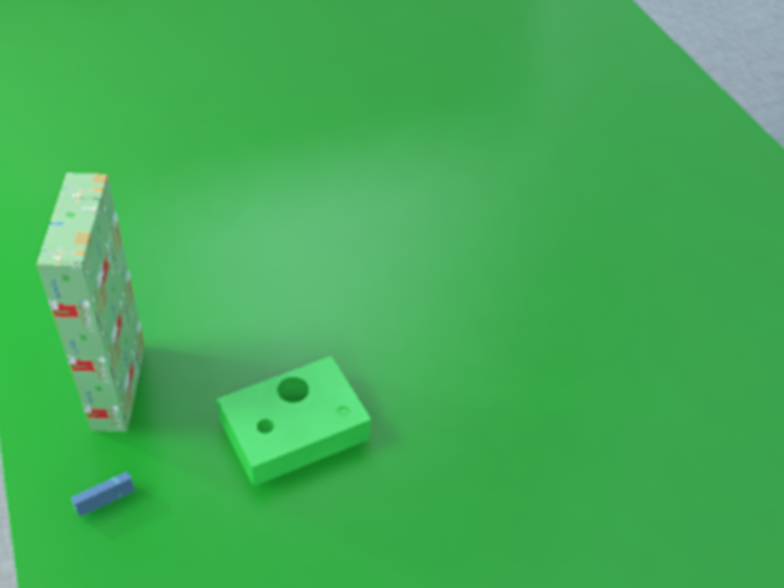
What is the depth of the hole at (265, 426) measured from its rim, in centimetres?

1.2

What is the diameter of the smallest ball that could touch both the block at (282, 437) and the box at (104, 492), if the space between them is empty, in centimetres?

9.3

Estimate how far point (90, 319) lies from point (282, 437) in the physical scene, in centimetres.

19.2

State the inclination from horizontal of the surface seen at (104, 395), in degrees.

90

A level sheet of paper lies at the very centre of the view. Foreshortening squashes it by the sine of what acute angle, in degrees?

47

